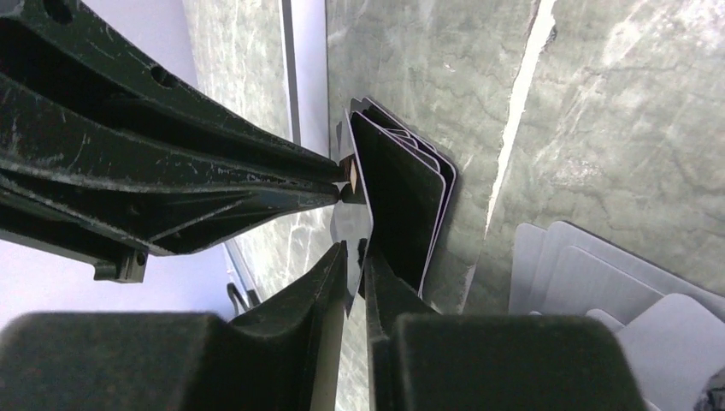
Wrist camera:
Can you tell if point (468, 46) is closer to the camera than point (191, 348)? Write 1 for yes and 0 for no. 0
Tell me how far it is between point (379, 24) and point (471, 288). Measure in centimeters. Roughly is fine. Around 9 centimeters
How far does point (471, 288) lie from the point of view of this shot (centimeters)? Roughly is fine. Around 12 centimeters
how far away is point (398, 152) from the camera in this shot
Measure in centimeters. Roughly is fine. Around 12 centimeters
